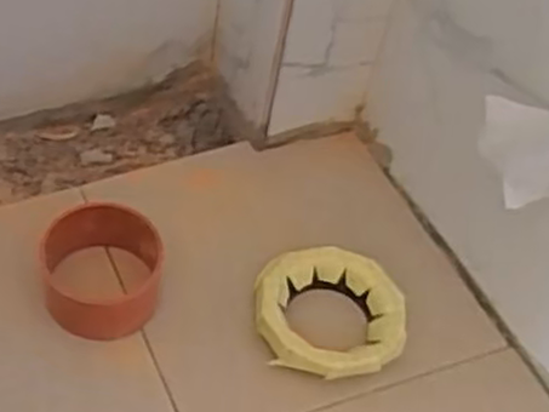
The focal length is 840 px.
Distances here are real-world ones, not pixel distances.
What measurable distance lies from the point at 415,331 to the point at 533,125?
212mm

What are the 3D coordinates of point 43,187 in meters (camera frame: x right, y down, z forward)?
(-0.242, -0.021, 0.857)

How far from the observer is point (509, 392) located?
29.10 inches

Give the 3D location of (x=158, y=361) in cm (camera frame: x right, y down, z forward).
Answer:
(-9.9, 13.4, 70.9)

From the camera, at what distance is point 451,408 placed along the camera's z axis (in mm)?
721

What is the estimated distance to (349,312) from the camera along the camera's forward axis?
757 mm

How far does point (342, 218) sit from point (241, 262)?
0.102 m

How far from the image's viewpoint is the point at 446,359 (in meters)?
0.746

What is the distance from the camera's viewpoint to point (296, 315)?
755 millimetres

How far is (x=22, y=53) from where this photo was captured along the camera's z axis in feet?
2.630

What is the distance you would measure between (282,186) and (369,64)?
13.8 centimetres

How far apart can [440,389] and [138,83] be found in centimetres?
43.9

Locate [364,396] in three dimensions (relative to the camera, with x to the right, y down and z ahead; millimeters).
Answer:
(72, 159, 712)

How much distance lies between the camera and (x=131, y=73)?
89.2 cm

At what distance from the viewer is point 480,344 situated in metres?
0.760

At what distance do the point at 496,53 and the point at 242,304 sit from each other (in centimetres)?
28.2

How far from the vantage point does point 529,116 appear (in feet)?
2.045

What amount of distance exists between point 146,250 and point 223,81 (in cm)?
27.9
